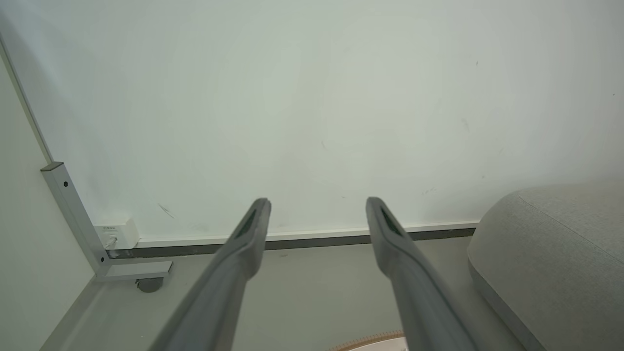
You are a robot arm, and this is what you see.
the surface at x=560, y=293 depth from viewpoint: 41.3cm
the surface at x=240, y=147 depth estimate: 64.2cm
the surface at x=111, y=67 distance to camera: 51.9cm
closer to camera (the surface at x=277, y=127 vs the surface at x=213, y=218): the surface at x=277, y=127
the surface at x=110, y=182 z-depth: 63.8cm
